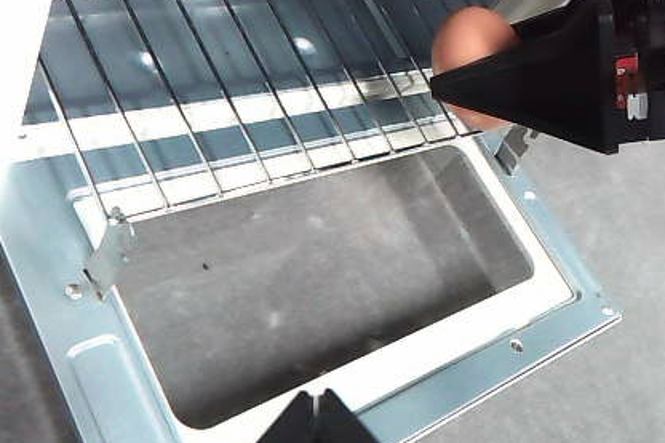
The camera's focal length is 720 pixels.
Prompt: What's the camera depth reading for the egg located at column 477, row 37, in cm? A rough figure will do. Don't use digits.
Response: Thirty-three centimetres.

Prompt: In order to align with the egg located at column 477, row 37, should the arm translate left or right?
Response: Right.

Prompt: I'm the arm. In my wrist camera, how far is the egg located at column 477, row 37 above or below where I'm pointing, in cm? A rough figure will do. Don't use digits.
Response: Four centimetres up.

